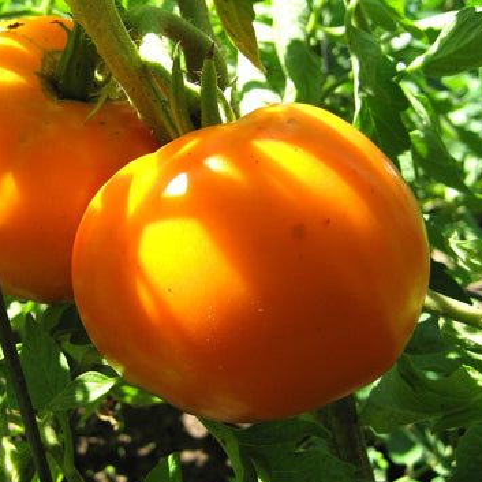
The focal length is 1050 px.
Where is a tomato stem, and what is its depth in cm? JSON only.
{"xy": [182, 37], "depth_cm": 30.3}
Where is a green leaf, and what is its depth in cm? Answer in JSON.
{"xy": [421, 396], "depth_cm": 31.7}
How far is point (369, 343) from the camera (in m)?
0.259
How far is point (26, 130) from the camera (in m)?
0.300
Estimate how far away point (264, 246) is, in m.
0.253
